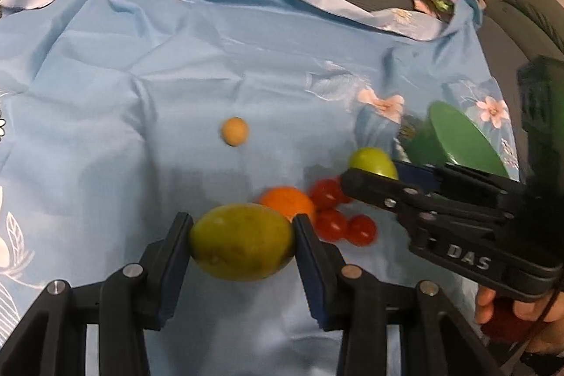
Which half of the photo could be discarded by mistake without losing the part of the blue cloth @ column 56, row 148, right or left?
right
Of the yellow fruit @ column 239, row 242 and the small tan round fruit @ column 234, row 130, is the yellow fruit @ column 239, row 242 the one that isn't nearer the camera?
no
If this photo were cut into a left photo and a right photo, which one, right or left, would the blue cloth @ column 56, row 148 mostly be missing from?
right
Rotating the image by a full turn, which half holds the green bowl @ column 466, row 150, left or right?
right
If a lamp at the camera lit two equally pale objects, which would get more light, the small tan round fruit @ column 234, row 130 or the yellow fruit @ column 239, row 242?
the yellow fruit
